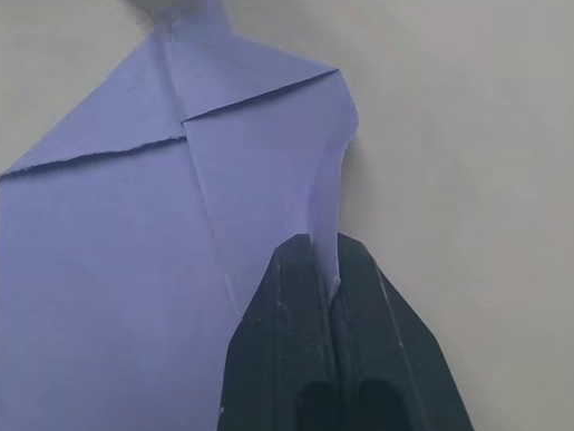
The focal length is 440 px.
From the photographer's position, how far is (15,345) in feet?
0.293

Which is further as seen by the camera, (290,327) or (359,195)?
(359,195)

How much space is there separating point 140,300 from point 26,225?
34 millimetres

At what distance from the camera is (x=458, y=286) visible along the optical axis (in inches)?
4.38

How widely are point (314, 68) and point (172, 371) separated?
0.304 feet

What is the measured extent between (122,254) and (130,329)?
0.058 feet

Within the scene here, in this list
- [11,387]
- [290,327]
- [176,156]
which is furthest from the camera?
[176,156]

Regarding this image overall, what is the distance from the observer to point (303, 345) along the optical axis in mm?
63

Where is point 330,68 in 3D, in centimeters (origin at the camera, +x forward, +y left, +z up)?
(13.7, -1.4, 4.7)

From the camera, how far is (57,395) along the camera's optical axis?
86mm

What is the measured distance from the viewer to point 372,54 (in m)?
0.147

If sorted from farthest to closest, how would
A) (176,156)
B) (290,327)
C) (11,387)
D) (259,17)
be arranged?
(259,17) > (176,156) > (11,387) > (290,327)

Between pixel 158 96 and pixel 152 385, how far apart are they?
77mm

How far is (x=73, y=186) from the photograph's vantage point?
107 mm

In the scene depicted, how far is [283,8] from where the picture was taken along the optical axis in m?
0.154

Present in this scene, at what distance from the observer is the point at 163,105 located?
121mm

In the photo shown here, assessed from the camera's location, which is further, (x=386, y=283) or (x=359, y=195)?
(x=359, y=195)

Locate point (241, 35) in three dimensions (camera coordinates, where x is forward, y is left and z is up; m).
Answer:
(0.147, 0.016, 0.062)

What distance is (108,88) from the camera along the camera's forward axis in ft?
0.413

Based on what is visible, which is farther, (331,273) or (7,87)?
(7,87)

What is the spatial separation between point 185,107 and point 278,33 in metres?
0.050

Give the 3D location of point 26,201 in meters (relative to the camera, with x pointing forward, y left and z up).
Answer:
(0.104, 0.063, 0.004)

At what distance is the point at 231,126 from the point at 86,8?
78 millimetres
